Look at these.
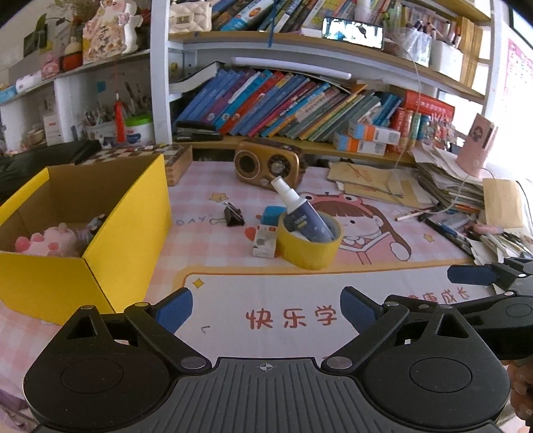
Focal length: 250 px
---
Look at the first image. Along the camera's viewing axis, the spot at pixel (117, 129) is 0.547 m out.
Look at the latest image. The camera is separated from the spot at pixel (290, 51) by 0.581 m.
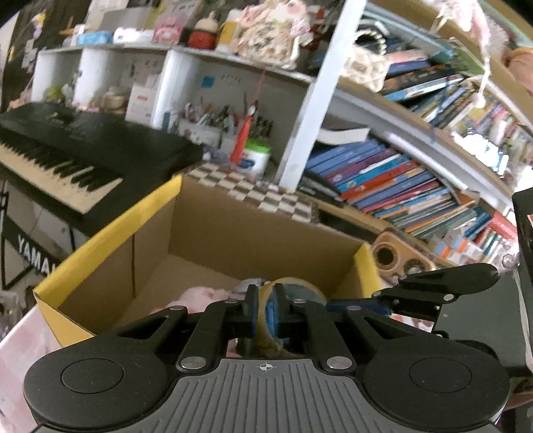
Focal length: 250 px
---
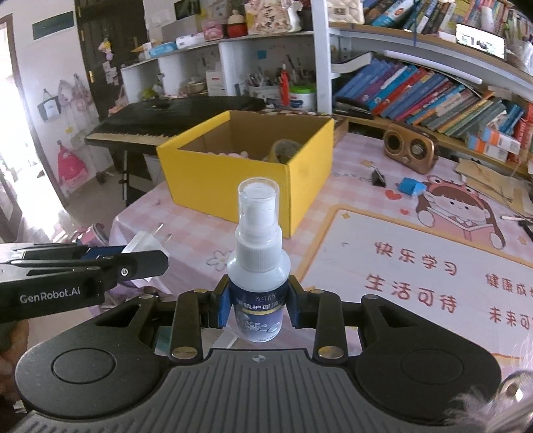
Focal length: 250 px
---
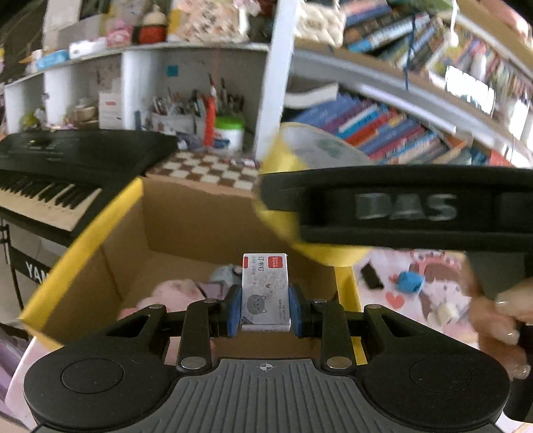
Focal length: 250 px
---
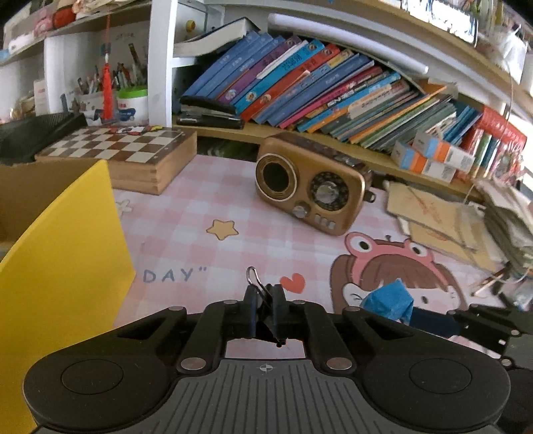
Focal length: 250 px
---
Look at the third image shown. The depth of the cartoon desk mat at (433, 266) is 0.284 m.
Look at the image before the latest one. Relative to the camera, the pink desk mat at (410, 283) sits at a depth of 0.334 m.
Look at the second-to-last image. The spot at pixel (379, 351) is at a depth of 0.065 m.
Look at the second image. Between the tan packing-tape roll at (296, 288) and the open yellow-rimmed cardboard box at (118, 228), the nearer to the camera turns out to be the open yellow-rimmed cardboard box.
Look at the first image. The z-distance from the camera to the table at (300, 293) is 0.289 m.
